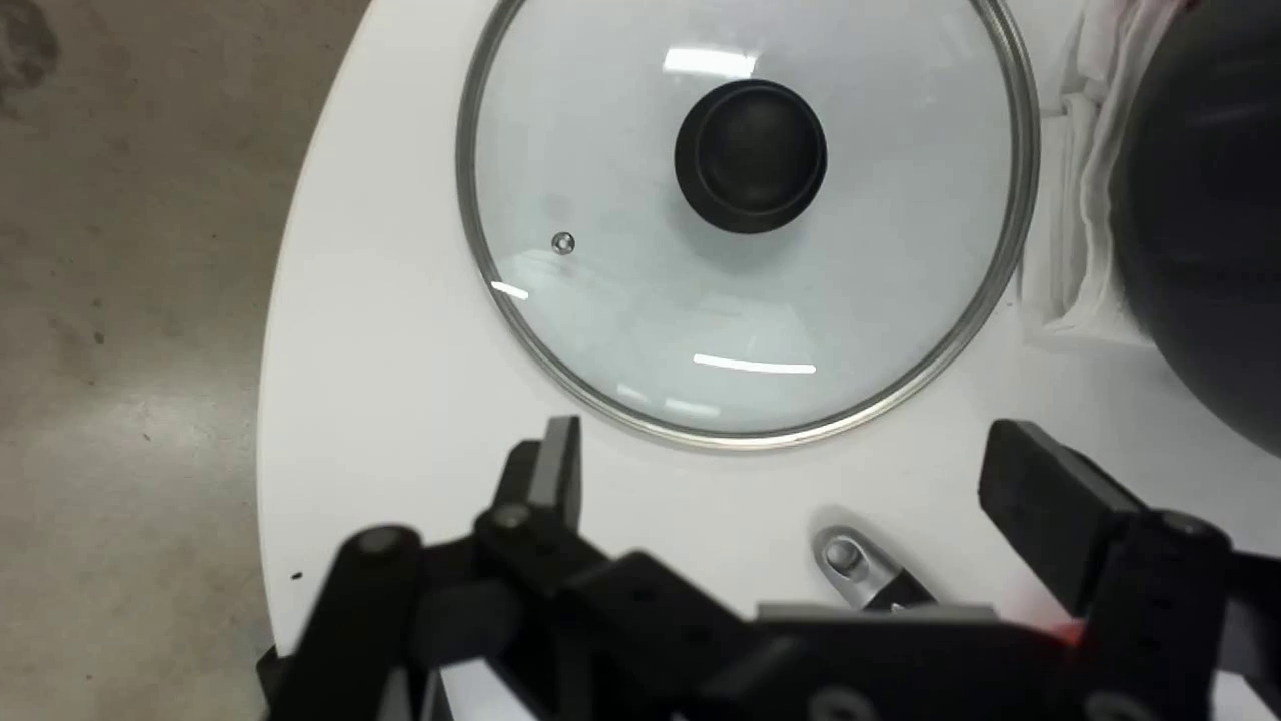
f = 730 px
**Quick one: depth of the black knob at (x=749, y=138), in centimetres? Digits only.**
27.3

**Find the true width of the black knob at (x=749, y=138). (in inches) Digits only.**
2.2

